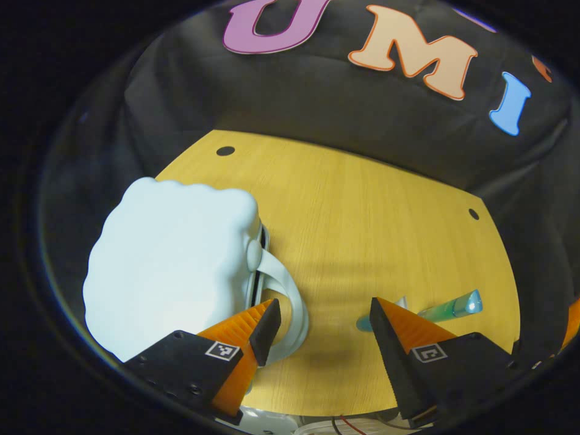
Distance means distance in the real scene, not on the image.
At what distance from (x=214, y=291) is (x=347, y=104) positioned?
0.572m

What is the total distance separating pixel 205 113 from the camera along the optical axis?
1.905 feet

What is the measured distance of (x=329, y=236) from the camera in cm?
37.3

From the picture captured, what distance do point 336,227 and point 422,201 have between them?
0.991 feet

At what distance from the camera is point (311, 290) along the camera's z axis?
0.983 feet

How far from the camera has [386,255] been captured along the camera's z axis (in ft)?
1.128

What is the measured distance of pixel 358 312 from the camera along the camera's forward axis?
0.268 meters

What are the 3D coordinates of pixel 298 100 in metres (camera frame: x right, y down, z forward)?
(0.006, -0.387, 0.480)

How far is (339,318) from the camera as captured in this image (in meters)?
0.263

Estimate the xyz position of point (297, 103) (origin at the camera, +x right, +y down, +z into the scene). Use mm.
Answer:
(3, -383, 489)

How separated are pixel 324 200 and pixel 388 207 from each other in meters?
0.163

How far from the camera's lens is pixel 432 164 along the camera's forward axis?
0.496 m

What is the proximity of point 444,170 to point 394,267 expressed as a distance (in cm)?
45.4

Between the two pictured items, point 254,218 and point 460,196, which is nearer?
point 254,218

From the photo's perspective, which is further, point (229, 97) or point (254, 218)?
point (229, 97)

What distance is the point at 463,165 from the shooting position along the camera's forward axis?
427mm
